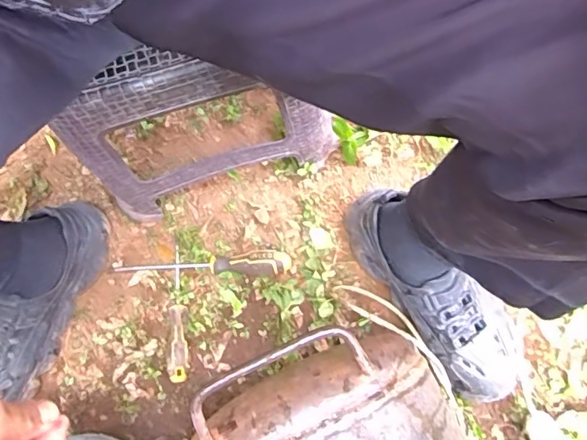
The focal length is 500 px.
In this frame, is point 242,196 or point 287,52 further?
point 242,196

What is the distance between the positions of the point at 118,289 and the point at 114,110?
31.2 cm

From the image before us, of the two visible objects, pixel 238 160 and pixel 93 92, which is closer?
pixel 93 92

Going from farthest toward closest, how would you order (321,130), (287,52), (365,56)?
(321,130) → (287,52) → (365,56)

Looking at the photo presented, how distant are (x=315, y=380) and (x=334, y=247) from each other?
31.4cm

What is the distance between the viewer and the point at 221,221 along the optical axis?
71.8 centimetres

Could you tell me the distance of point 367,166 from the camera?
28.56 inches

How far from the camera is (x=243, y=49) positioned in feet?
1.194

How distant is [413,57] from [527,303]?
304 mm

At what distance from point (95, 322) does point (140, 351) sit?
7.9 cm

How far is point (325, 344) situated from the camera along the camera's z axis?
0.658m

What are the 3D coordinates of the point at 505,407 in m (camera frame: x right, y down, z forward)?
(0.263, 0.233, 0.627)

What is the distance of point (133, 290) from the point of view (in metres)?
0.701

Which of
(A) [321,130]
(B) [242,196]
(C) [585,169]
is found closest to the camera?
(C) [585,169]

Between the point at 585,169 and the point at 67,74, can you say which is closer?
the point at 585,169

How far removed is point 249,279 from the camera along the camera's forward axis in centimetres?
68.8

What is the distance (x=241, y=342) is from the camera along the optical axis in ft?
2.206

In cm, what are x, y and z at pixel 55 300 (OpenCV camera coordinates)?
(-30.7, 10.4, 65.0)

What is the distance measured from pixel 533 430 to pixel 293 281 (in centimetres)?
34.1

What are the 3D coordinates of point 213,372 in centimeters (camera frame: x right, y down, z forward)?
(-10.6, 20.1, 66.6)

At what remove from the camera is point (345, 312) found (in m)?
0.675

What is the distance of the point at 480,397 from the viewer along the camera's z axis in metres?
0.611

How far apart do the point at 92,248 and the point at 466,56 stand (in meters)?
0.585
